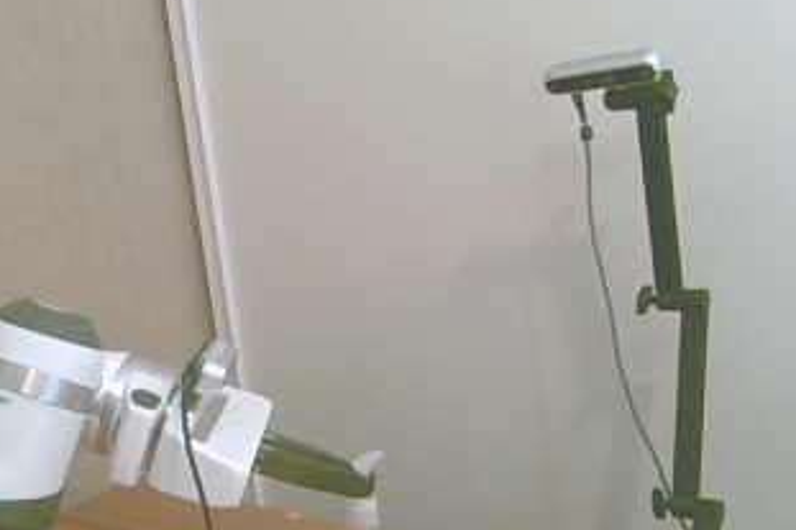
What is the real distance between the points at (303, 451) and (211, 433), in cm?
9.0
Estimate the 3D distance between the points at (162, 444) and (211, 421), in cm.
8.5
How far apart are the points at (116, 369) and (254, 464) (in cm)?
13.4
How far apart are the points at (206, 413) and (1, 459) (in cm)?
19.4
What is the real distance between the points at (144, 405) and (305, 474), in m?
0.149
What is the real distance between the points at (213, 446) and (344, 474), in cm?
12.2
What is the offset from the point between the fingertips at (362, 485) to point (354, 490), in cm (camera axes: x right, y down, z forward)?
-0.7, 0.3, -0.8
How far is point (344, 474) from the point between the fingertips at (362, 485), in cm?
2.2
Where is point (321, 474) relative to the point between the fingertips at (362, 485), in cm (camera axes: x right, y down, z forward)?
-3.4, -1.0, -1.4
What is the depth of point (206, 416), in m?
0.841
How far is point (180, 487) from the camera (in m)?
0.754
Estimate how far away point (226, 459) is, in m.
0.749
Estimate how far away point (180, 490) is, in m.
0.755
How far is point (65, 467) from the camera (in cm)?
74.3
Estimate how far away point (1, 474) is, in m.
0.707
